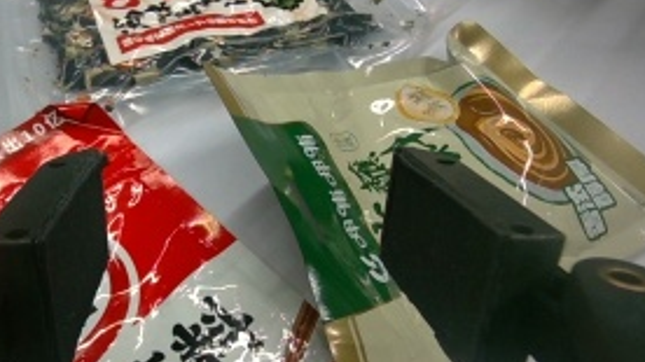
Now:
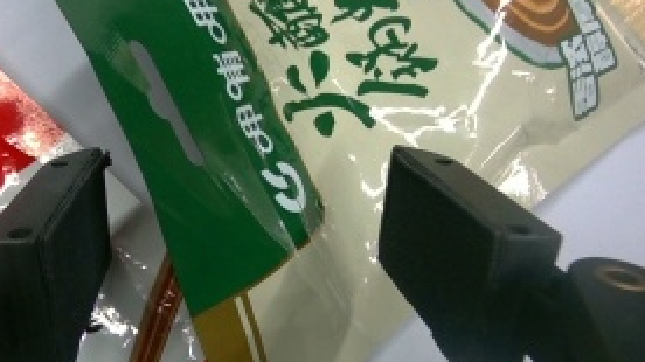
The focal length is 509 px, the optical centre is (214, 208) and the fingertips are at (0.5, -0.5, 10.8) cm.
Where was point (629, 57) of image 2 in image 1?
[626, 198]
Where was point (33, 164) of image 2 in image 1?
[218, 255]
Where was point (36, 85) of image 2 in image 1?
[217, 213]
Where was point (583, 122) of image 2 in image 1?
[596, 243]
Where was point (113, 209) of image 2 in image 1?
[264, 283]
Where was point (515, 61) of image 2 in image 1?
[533, 201]
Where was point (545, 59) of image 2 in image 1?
[554, 198]
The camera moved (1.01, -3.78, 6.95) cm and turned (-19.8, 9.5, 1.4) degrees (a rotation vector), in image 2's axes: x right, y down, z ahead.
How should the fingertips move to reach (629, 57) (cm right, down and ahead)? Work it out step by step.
Same point in image 1: (626, 198)
Lens distortion: small
Without the rotation = (626, 198) rotated by (19.8, -9.5, -1.4) degrees = (521, 16)
Shift in x = 521 - 629 = -108 px
Pixels from centre = 521 - 214 = 307 px
Depth = (focal length * move right - pixels from centre * move ahead) / shift = (509 * 1.01 - 307 * 6.95) / (-108) = (514.09 - 2133.65) / (-108) = -1619.56 / (-108) = 15.0 cm
Right of the camera ≈ 12.4 cm
Down from the camera ≈ -4.5 cm
From the fingertips = (right, down, depth) - fingertips = (12.4, -4.5, 15.0) - (0.5, -0.5, 10.8) = (11.9, -4.0, 4.2) cm
Would closing now pinch that exact spot? no
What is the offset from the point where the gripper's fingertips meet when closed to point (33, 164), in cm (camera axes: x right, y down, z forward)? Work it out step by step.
Same point in image 1: (218, 255)
Lens distortion: small
Without the rotation = (218, 255) rotated by (19.8, -9.5, -1.4) degrees = (130, 76)
Shift in x = 130 - 33 = 97 px
Pixels from centre = 130 - 214 = -84 px
Depth = (focal length * move right - pixels from centre * move ahead) / shift = (509 * 1.01 - (-84) * 6.95) / 97 = (514.09 - (-583.8)) / 97 = 1097.89 / 97 = 11.3 cm
Right of the camera = (x - centre x) * depth / focal length = (33 - 214) * 11.3 / 509 = -4.0 cm
Down from the camera = (y - centre y) * depth / focal length = (164 - 208) * 11.3 / 509 = -1.0 cm
From the fingertips = (right, down, depth) - fingertips = (-4.0, -1.0, 11.3) - (0.5, -0.5, 10.8) = (-4.5, -0.5, 0.5) cm
Would closing now pinch that exact spot? maybe
